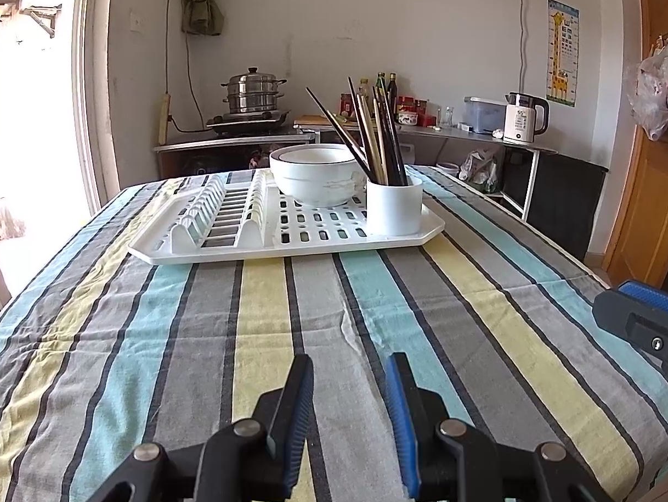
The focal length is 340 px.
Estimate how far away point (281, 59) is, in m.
1.484
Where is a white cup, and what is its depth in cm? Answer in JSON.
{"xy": [394, 209], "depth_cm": 37.5}
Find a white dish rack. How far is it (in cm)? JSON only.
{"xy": [216, 222], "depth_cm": 43.0}
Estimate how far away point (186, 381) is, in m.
0.205
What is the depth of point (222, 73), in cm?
149.6
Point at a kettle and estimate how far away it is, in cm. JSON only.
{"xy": [521, 130], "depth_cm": 124.7}
